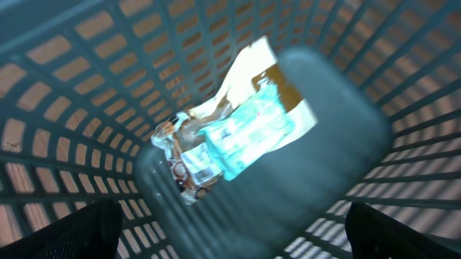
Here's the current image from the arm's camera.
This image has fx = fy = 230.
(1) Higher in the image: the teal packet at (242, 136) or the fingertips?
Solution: the teal packet at (242, 136)
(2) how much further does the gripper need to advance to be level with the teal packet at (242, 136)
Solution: 20.1 centimetres
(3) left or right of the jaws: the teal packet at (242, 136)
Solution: right
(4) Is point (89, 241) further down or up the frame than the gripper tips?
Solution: down
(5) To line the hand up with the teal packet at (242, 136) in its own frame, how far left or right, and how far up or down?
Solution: 1.5 centimetres right; 7.0 centimetres down
